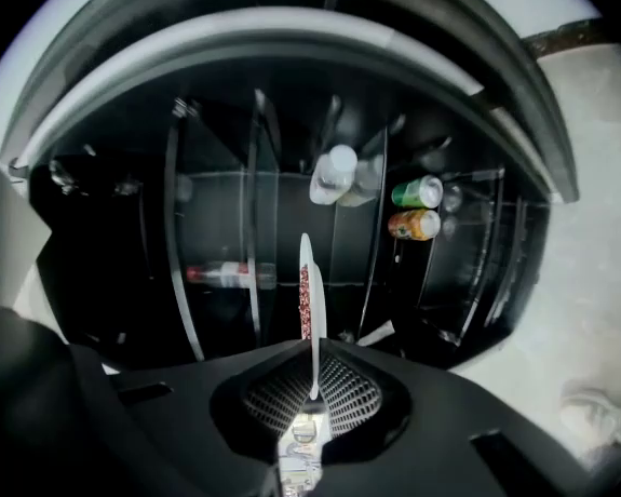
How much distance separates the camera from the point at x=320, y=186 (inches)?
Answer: 10.9 inches from the camera.
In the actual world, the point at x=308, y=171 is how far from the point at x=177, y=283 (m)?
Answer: I'd say 0.322 metres.
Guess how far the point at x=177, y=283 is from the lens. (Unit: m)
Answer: 0.138 metres, roughly.
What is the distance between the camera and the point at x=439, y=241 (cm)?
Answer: Close to 29.8 centimetres.
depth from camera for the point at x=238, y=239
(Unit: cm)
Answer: 38.6 centimetres, roughly.
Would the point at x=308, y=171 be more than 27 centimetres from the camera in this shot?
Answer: yes
